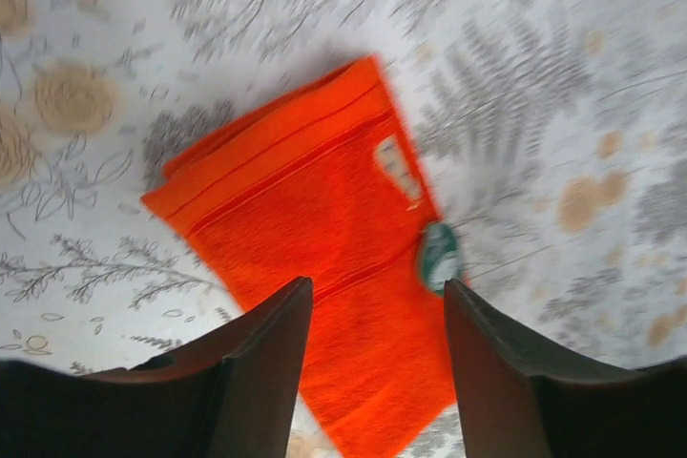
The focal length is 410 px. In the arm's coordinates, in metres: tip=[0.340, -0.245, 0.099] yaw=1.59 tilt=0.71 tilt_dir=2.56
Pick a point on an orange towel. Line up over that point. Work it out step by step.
Orange towel: at (294, 197)
Going straight down, the gripper lands at: (307, 224)
Error right in the picture ≈ -0.007 m
Error up in the picture ≈ 0.016 m
Picture right, in the arm's axes = (cos(yaw), sin(yaw)) = (cos(1.59), sin(1.59)) = (-0.019, 1.000)
Picture up, in the arm's axes = (-sin(yaw), cos(yaw)) = (-1.000, -0.019)
Move = error right * picture right + error up * picture up = -0.007 * (-0.019, 1.000) + 0.016 * (-1.000, -0.019) = (-0.016, -0.007) m
Goal = tip + move = (0.340, -0.245) + (-0.016, -0.007) = (0.324, -0.252) m
Distance to move = sqrt((-0.016)^2 + (-0.007)^2) = 0.017 m
Lined up before the move (within 0.02 m)? 0.017 < 0.02, so yes
